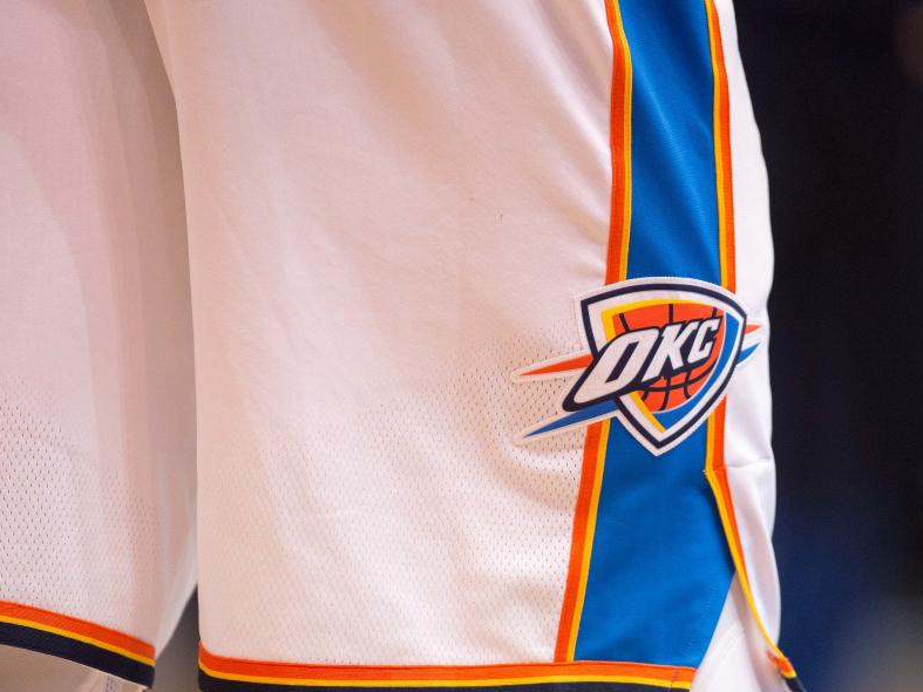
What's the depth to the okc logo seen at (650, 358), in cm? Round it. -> 78
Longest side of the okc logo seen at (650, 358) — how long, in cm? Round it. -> 13
